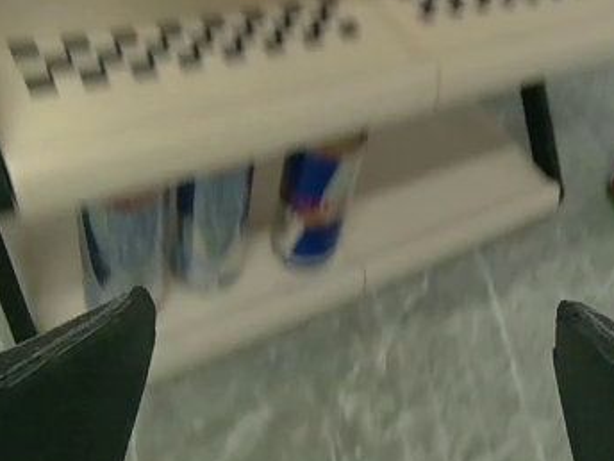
What's the straight distance from point (x=18, y=127) over to point (x=75, y=388) (inches)? Roughly 9.0 inches in a straight line.
Estimate the distance from the camera to point (x=295, y=124). Use inches. Roughly 14.1 inches from the viewpoint.
Is point (x=200, y=79) more distant from the camera than 26 inches? no
Tell me how far into the scene point (x=229, y=335) sits, measured from the camera. Use inches. Its depth is about 20.0 inches.
Report the depth value at point (x=484, y=299). Use inches. Maybe 23.2 inches.
Point (x=136, y=165) is how far from the camera (inches)? The camera is 12.8 inches from point (x=136, y=165).
Tell me whether point (x=18, y=127) is closer to the camera than point (x=75, y=388). no
Compute the norm of the vector from point (x=136, y=165) to point (x=200, y=79). Use inches. Straight line: 2.5 inches.
